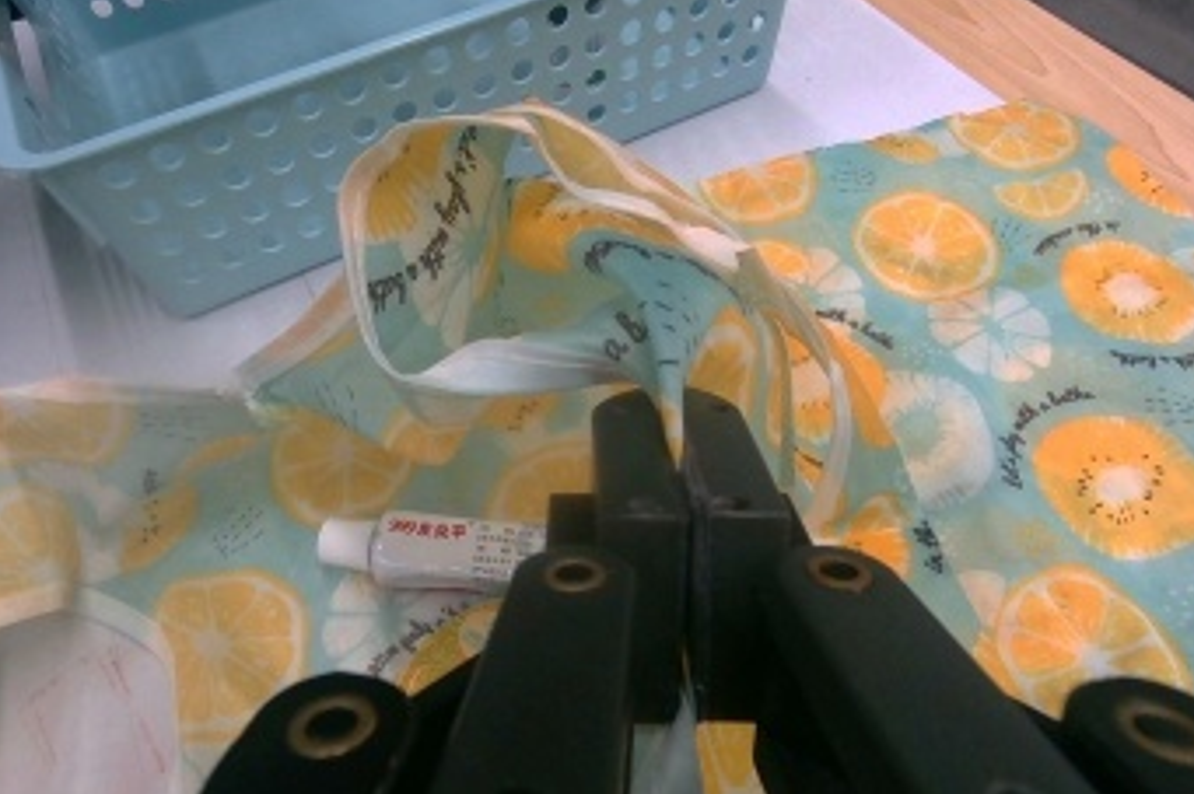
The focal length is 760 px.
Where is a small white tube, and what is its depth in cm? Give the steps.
Location: (425, 550)
Edge pixels: (426, 589), (432, 516)
Size in pixels = √((432 − 426)² + (589 − 516)²) = 73 px
Physical size ≈ 2.0 cm
Depth = focal length × physical size / size in pixels = 760 × 2.0 / 73 = 20.8 cm
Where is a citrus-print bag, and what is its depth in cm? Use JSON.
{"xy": [1076, 341], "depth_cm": 25.5}
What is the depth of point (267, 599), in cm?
22.2
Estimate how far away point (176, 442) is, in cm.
23.1
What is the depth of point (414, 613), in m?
0.218
